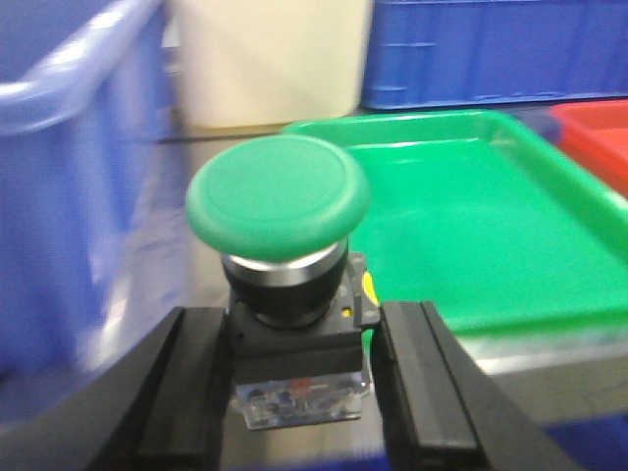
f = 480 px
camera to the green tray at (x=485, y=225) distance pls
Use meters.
about 0.410 m

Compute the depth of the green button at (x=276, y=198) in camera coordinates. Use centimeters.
about 9.2 cm

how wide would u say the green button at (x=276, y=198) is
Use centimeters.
about 3.6 cm

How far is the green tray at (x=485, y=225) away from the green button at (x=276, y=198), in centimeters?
about 35.6 cm

